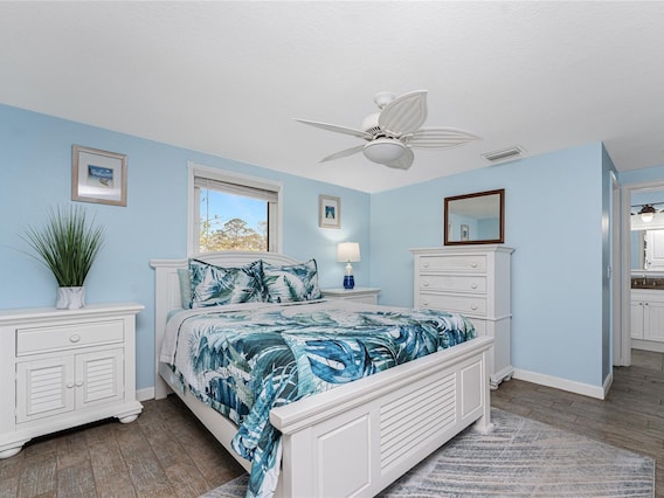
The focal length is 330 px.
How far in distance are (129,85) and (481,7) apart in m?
2.04

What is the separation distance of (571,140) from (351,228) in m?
2.74

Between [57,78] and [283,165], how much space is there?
200cm

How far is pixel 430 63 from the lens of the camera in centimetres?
180

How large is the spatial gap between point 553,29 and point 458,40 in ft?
1.39

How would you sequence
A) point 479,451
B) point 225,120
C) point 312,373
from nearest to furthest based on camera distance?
1. point 312,373
2. point 479,451
3. point 225,120

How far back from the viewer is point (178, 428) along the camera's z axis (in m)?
2.38

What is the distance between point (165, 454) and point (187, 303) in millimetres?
1184

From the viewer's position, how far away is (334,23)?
1.53m

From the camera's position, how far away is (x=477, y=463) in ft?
6.19

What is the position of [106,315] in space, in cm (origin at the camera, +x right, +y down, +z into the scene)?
(-160, 47, 242)

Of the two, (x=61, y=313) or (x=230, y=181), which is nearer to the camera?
(x=61, y=313)

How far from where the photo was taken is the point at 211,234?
11.5 feet

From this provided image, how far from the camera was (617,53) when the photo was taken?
1.66 m

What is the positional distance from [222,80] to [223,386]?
5.79 feet

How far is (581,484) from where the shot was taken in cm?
169

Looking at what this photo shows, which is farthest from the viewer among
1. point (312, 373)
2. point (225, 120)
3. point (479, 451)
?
point (225, 120)

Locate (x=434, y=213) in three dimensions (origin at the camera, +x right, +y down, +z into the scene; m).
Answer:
(1.31, -0.46, 4.21)

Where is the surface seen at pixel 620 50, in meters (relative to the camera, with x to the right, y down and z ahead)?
(1.47, -1.01, 1.64)

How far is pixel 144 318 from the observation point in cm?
293

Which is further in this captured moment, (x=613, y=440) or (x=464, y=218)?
(x=464, y=218)

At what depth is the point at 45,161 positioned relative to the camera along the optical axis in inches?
100

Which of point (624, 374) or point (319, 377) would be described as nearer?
point (319, 377)
